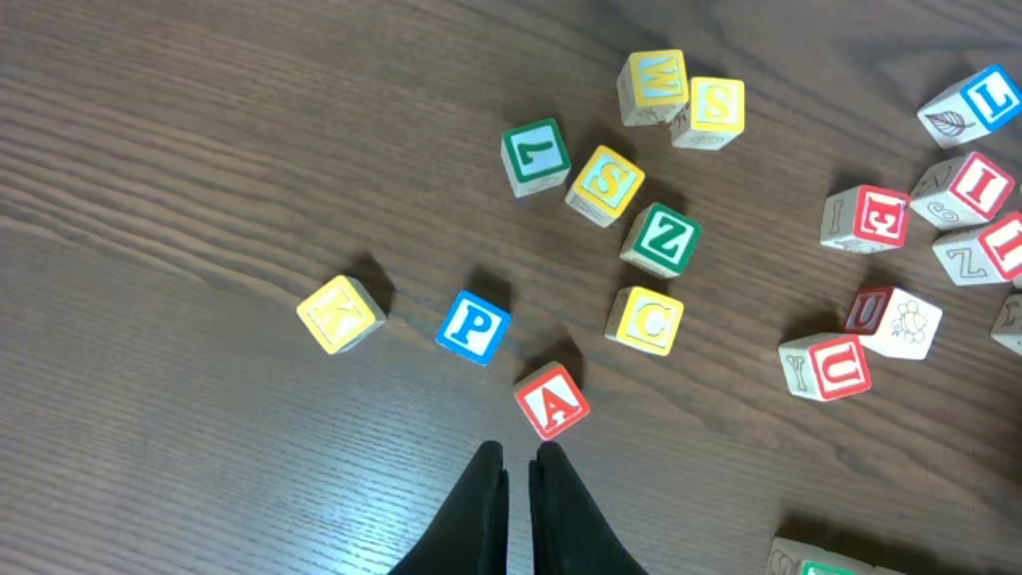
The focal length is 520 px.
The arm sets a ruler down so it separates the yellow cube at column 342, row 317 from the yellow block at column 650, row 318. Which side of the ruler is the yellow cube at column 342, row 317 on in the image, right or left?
Left.

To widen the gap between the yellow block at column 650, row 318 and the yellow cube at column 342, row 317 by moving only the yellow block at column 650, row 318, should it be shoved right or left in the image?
Right.

